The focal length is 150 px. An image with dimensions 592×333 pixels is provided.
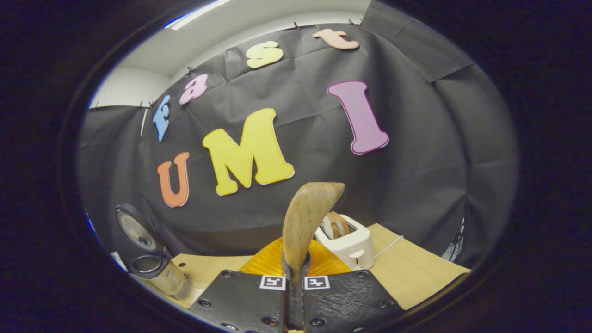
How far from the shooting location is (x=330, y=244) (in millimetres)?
344

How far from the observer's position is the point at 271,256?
0.323 feet

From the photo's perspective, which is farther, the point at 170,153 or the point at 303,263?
the point at 170,153

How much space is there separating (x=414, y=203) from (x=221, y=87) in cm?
109.7

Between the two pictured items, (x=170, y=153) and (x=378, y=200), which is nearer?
(x=378, y=200)

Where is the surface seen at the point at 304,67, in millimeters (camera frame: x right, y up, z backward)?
(48, 559, -494)

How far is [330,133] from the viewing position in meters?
0.48

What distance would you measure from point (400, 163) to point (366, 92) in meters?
0.34

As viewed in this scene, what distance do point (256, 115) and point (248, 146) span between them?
0.14 m

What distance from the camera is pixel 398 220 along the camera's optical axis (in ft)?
1.74

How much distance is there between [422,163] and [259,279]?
2.262 ft

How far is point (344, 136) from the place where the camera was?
47.5 centimetres

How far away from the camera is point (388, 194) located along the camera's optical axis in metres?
0.52

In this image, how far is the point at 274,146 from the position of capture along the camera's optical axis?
52.2cm

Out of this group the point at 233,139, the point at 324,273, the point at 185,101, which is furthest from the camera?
the point at 185,101

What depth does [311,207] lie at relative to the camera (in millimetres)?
89

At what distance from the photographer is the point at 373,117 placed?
0.45 metres

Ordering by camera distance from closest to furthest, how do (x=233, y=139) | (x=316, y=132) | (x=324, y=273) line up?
(x=324, y=273) < (x=316, y=132) < (x=233, y=139)

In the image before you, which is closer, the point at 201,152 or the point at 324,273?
the point at 324,273

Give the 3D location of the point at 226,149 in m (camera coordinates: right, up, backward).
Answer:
(-0.268, 0.142, -0.560)

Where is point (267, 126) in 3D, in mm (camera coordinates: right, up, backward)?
(-93, 222, -523)

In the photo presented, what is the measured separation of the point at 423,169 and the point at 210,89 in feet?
3.62

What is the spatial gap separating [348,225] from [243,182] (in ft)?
1.34
